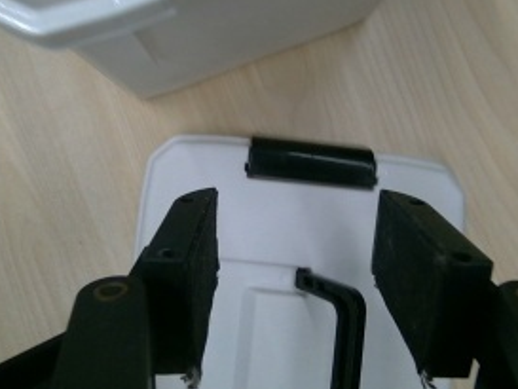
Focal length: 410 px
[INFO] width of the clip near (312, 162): 2.1 centimetres
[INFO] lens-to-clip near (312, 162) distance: 21.7 centimetres
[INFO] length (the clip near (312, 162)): 6.8 centimetres
